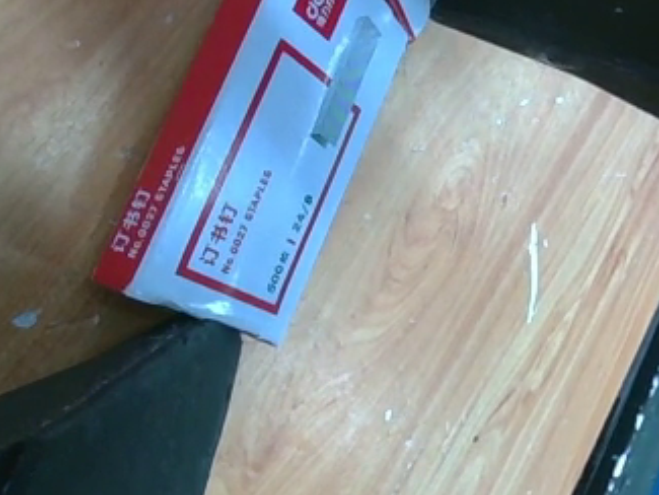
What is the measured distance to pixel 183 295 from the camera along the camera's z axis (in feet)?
0.441

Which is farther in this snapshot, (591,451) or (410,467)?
(591,451)

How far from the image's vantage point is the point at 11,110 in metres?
0.122

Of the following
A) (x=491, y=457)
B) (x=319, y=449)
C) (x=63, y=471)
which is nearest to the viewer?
(x=63, y=471)

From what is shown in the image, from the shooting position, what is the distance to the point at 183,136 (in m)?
0.132

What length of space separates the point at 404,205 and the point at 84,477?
111 millimetres

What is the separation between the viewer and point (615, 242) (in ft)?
0.959

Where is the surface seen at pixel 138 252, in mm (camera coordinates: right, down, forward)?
(-29, 1, 130)

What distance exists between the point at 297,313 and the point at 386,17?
6.5 cm

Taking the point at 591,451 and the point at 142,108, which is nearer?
the point at 142,108

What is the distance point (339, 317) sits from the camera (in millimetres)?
184

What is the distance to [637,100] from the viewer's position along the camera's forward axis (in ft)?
0.503

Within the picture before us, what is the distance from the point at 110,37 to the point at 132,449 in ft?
0.207

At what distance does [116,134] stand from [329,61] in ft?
0.130

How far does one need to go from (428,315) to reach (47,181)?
11.1 cm

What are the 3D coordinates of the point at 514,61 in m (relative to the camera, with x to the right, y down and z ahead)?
(0.051, -0.052, 0.214)

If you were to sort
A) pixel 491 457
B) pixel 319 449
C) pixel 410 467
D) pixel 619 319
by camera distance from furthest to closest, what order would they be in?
pixel 619 319
pixel 491 457
pixel 410 467
pixel 319 449

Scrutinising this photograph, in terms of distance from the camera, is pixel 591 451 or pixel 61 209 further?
pixel 591 451

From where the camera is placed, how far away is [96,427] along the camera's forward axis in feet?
0.337

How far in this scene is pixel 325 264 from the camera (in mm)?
177

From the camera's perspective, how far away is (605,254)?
28.8 cm

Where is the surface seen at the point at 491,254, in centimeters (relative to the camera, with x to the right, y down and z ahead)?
(4.7, 0.2, 22.7)

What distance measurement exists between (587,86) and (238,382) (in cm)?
15.4
